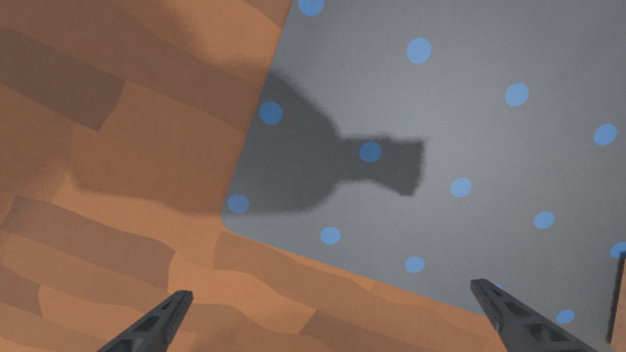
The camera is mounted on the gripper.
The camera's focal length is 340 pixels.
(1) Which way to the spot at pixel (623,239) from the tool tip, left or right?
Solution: Right.
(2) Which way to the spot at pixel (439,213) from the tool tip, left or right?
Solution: Right.
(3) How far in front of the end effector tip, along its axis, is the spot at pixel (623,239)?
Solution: 5.6 centimeters.
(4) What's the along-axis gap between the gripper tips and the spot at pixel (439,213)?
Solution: 5.5 centimeters.
